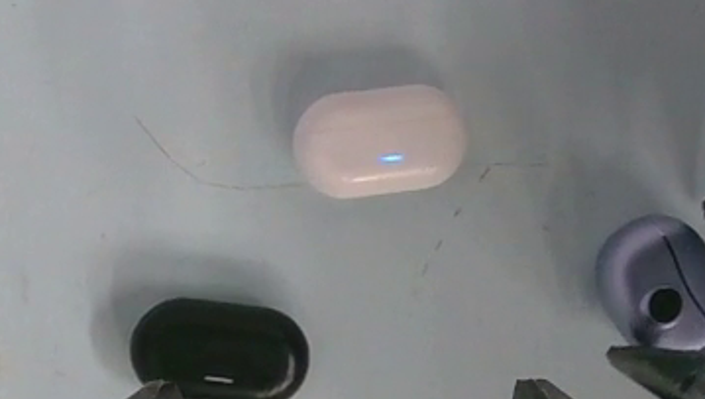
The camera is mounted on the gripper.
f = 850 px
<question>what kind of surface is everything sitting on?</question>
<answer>a light grey, scuffed flat surface</answer>
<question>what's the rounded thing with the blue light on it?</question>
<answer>It looks like a pale wireless earbud charging case.</answer>
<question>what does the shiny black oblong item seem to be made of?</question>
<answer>It seems to be made of glossy plastic.</answer>
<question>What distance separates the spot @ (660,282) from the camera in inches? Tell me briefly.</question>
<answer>Close to 13.0 inches.</answer>
